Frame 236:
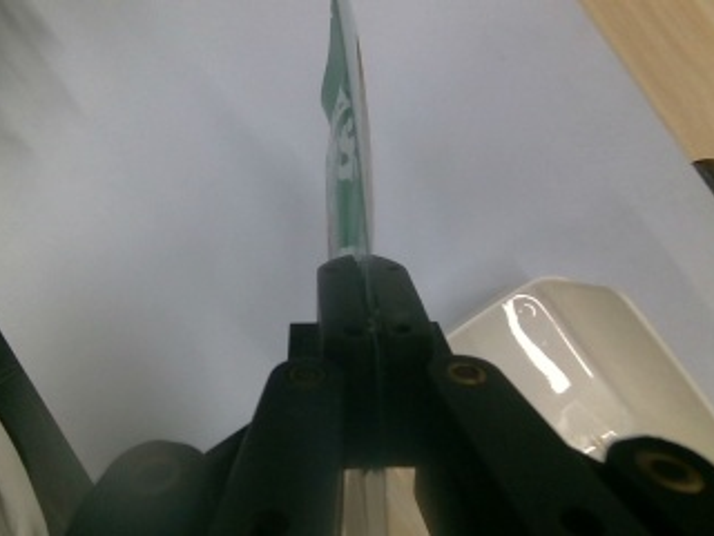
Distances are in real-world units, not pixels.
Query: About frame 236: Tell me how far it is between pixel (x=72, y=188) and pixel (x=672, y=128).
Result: 458 millimeters
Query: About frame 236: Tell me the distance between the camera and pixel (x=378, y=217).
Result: 360 millimeters
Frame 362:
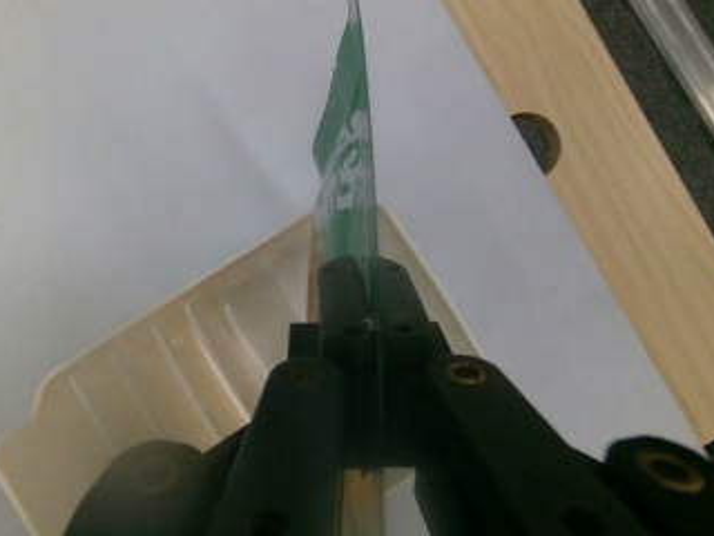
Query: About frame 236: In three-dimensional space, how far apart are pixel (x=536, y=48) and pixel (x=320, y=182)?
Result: 180 millimeters
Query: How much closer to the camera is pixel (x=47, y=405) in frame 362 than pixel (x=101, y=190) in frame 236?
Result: 98 millimeters
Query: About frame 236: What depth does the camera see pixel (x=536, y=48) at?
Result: 353 millimeters
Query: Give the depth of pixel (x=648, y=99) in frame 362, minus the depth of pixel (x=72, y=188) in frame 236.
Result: 765 millimeters
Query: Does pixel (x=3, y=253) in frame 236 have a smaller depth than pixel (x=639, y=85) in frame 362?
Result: Yep
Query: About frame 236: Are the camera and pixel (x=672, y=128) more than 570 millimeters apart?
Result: Nope
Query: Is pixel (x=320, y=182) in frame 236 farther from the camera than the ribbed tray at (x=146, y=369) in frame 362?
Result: Yep
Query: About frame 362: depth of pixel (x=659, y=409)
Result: 351 millimeters
